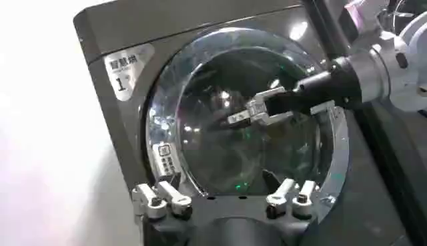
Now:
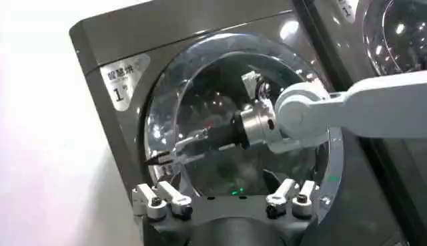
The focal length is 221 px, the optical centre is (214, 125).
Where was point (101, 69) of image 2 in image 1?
[104, 58]
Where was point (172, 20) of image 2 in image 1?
[177, 11]
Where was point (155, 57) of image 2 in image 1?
[159, 48]
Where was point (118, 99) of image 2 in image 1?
[120, 89]
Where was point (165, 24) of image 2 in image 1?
[170, 15]
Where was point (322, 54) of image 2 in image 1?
[331, 53]
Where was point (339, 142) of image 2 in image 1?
[344, 141]
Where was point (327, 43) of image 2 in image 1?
[334, 39]
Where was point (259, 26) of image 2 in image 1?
[266, 20]
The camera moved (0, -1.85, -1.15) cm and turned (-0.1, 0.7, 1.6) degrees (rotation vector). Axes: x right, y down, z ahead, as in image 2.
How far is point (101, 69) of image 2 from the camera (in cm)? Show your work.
Same point in image 1: (104, 58)
Lens distortion: small
Without the rotation = (104, 58) rotated by (0.1, -0.7, -1.6) degrees = (99, 60)
Shift in y = 60 - 69 = -9 px, too small to triangulate
Depth by eye ≈ 55.5 cm
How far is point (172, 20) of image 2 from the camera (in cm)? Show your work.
Same point in image 1: (177, 11)
Lens distortion: small
Without the rotation = (177, 11) rotated by (0.1, -0.7, -1.6) degrees = (171, 11)
Shift in y = 11 - 20 = -9 px, too small to triangulate
Depth by eye ≈ 62.0 cm
